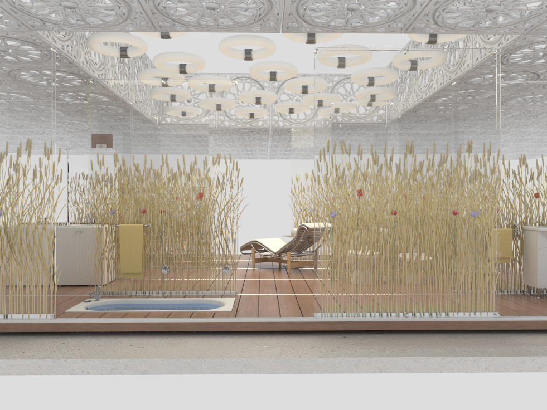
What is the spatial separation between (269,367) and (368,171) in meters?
2.04

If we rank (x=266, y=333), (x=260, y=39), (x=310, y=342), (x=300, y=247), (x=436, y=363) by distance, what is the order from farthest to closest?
(x=300, y=247) > (x=260, y=39) > (x=266, y=333) > (x=310, y=342) > (x=436, y=363)

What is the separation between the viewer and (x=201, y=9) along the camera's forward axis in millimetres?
4293

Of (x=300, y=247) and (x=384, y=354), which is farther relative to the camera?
(x=300, y=247)

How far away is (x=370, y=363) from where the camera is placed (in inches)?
161

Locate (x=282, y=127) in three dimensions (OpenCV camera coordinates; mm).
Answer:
(199, -1728, 11067)

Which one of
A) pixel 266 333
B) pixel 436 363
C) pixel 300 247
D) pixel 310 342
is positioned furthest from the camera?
pixel 300 247

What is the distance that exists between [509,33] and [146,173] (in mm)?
4220

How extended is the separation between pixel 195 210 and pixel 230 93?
1.47m

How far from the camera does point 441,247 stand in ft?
15.7

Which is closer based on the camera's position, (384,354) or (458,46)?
(384,354)

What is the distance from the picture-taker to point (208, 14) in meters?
4.41

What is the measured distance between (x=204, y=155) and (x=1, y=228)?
2325mm

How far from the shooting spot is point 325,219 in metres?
4.75

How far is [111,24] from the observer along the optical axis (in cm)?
464

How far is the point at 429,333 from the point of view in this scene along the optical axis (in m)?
4.85

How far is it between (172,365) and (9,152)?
2.56 metres

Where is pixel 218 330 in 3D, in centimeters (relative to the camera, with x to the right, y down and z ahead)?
(-53, 121, 475)

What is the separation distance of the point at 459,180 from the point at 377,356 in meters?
1.90

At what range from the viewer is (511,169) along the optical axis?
605cm

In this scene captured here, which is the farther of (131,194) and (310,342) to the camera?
(131,194)

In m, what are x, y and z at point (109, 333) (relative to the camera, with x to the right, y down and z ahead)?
(-1.60, 1.26, 4.82)

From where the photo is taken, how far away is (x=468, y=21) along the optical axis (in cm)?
489
